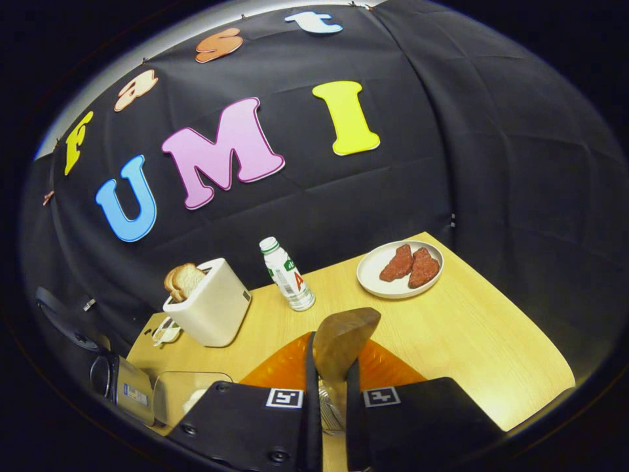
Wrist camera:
Quick one: depth of the surface at (322,121)? No need to be exact.
57cm.
Let me know whether the bottle at (289,275) is farther from the camera than 20cm.
Yes.
For this image, is the camera closer to the wooden spoon at (341,340) or not, when compared with the toaster at (208,307)?
Yes.
Range to the plate at (384,286)? No need to be exact.
43cm.
I need the actual distance from the bottle at (289,275) to the toaster at (208,307), not the on-screen one. No need to be exact.
21cm.
camera to the surface at (281,148) distance pls
No need to be exact.
58cm.
Is the distance from the camera to the surface at (400,296) smaller than the distance from the camera to the surface at (367,185)?
Yes.
What's the camera's distance to the surface at (228,233)? No need to be exact.
65cm.
